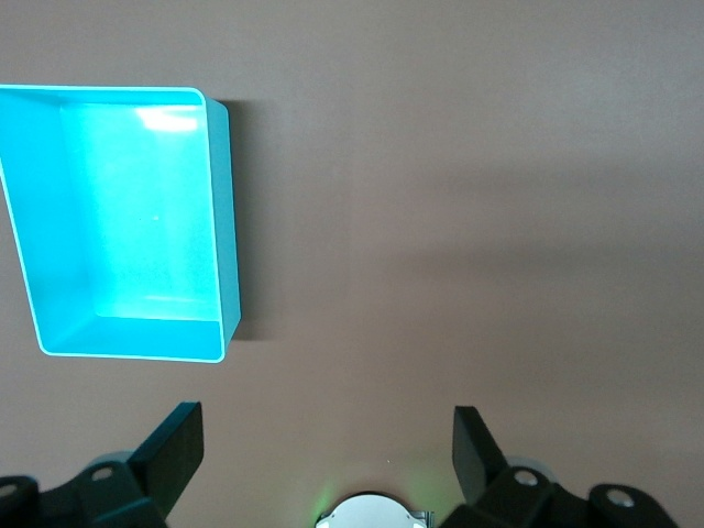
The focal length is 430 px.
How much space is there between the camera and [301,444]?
2.249ft

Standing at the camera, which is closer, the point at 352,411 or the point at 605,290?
the point at 605,290

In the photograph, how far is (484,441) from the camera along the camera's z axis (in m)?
0.125

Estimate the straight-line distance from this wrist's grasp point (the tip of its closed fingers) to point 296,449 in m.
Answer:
0.579

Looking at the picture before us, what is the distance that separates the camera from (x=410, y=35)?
506 mm

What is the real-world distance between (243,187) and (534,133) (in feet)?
1.246

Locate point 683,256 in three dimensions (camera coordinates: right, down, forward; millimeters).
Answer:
(444, -16, 571)

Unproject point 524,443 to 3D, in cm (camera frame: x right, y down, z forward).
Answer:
(26.6, 27.6, 66.8)

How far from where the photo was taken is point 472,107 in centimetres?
52.7

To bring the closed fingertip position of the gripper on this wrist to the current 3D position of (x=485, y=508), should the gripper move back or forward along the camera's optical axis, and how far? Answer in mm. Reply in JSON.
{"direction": "back", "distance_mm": 76}

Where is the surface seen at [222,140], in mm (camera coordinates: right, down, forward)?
(-161, -156, 516)

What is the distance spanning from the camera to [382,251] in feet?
1.921

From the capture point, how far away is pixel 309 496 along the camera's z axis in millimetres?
716

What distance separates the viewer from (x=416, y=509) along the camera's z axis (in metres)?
0.716

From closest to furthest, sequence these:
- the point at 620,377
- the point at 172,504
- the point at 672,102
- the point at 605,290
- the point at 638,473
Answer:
the point at 172,504
the point at 672,102
the point at 605,290
the point at 620,377
the point at 638,473

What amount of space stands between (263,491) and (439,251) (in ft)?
1.644

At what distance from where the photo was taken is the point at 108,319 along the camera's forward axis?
622mm

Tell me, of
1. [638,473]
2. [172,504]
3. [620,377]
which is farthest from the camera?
[638,473]

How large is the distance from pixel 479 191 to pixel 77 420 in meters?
0.719

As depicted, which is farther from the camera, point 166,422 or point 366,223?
point 366,223

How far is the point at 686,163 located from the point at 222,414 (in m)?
0.742

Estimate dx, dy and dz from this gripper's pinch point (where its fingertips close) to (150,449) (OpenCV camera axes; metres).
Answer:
(-0.046, -0.012, -0.047)

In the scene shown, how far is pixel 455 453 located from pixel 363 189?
17.58 inches

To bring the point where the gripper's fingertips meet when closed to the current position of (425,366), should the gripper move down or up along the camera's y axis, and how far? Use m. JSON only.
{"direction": "down", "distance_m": 0.084}

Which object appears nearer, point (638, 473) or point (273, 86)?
point (273, 86)

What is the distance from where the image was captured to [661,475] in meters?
0.677

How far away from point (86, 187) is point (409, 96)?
44.9cm
